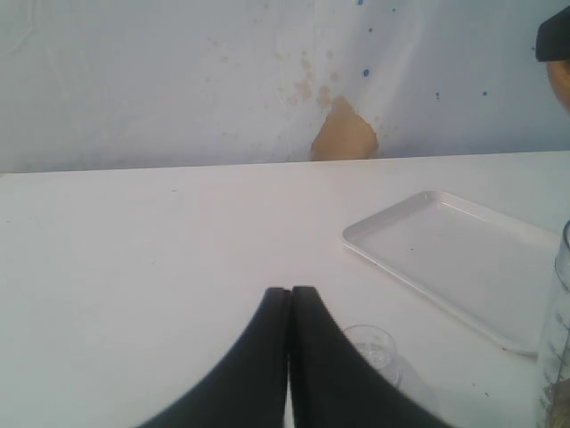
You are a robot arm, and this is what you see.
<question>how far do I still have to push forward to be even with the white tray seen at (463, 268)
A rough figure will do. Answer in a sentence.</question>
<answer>The approach depth from the fingertips to the white tray seen at (463, 268) is about 29 cm.</answer>
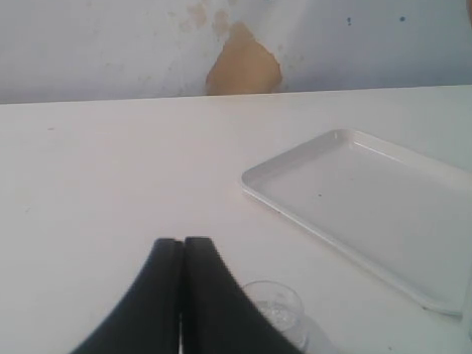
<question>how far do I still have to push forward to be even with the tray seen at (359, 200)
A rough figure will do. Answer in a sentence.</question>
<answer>The approach depth from the fingertips to the tray seen at (359, 200) is about 31 cm.</answer>
